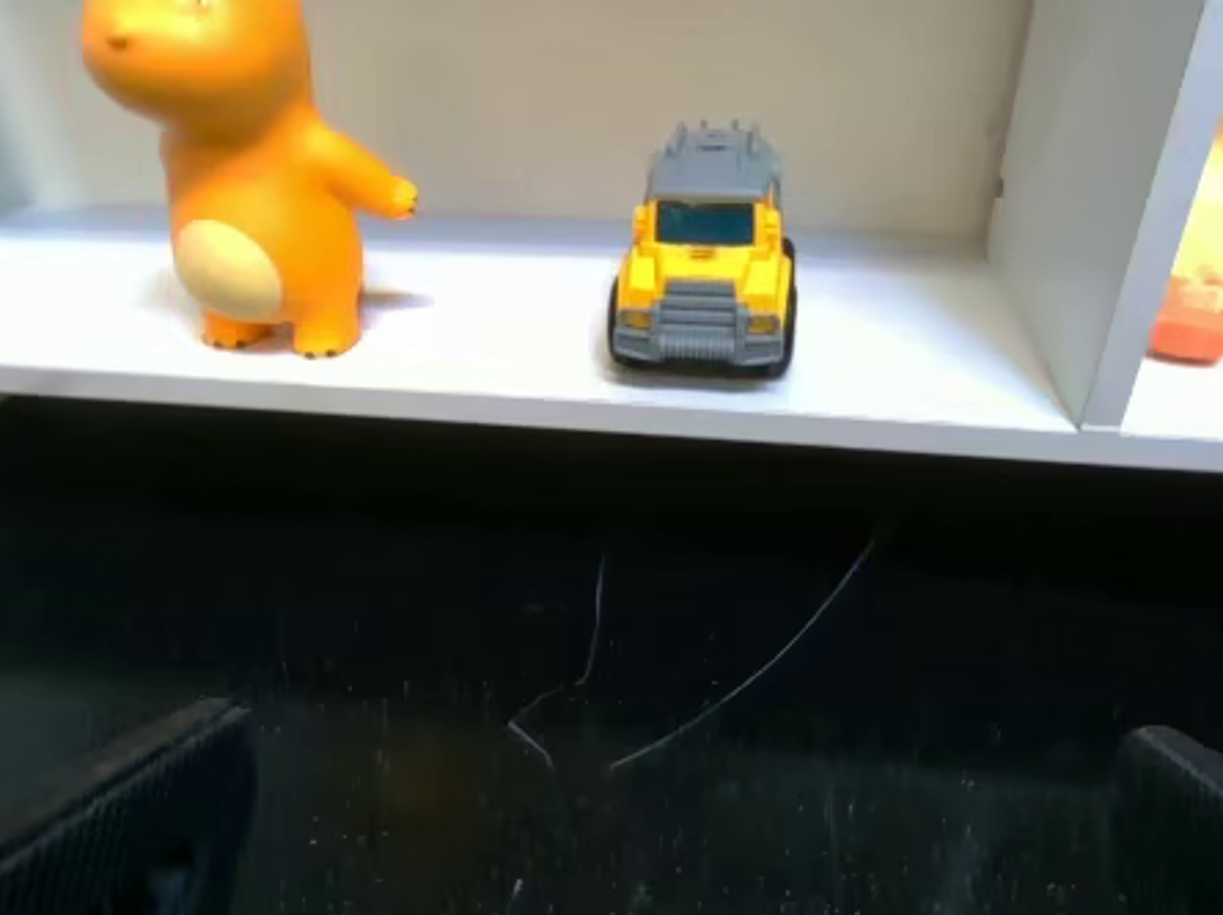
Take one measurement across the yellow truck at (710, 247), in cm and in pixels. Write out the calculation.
Real size: about 5.3 cm
Edges: (633, 242), (792, 254)
Size in pixels = sqrt((792 - 633)^2 + (254 - 242)^2) = 159 px
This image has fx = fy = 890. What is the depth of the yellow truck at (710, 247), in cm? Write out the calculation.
Depth = focal length * real size / size in pixels = 890 * 5.3 / 159 = 29.7 cm
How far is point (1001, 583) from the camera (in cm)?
35.6
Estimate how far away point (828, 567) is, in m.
0.366
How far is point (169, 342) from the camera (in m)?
0.344
